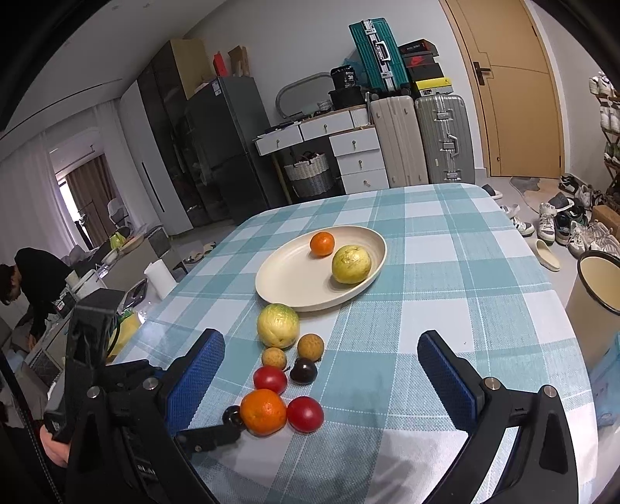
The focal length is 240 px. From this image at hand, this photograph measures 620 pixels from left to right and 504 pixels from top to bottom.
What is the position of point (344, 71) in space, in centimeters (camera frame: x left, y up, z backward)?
(-17.0, 148.1, -133.8)

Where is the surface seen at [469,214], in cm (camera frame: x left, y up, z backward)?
(-29.7, 10.7, -40.3)

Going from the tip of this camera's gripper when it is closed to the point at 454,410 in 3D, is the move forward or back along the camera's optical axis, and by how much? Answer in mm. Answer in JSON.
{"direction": "back", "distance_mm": 62}

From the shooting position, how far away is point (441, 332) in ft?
0.760

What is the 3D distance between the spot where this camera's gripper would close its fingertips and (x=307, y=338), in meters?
0.122

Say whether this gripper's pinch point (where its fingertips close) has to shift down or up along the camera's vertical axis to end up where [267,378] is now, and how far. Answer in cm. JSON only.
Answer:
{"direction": "down", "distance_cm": 7.0}

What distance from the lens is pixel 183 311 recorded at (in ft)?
1.341

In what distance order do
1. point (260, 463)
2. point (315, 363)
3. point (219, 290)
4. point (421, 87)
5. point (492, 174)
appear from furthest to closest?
point (492, 174) → point (421, 87) → point (219, 290) → point (315, 363) → point (260, 463)

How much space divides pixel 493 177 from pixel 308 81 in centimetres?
199.8

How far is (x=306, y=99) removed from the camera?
183.0cm

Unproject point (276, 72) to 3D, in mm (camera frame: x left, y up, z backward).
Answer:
(455, 1963, -1759)

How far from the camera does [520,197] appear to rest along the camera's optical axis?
1333 mm

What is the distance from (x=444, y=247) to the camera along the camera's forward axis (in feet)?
1.142

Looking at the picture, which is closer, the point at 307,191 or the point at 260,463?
the point at 260,463

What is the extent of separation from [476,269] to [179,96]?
304.6 cm

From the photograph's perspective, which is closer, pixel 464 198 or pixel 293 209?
pixel 464 198

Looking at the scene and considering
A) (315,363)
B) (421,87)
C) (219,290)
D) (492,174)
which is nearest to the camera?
(315,363)

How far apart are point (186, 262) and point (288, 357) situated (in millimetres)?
2265

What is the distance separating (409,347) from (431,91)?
185.5cm

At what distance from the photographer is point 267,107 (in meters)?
2.026

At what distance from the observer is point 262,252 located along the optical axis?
52.1cm

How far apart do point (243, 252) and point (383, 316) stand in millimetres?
400

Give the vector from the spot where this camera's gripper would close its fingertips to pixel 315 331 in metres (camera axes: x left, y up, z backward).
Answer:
(0.009, -0.041, -0.159)

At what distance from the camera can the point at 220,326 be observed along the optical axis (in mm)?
344

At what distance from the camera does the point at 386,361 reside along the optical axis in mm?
228

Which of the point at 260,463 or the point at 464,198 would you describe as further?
the point at 464,198

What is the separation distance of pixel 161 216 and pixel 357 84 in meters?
3.227
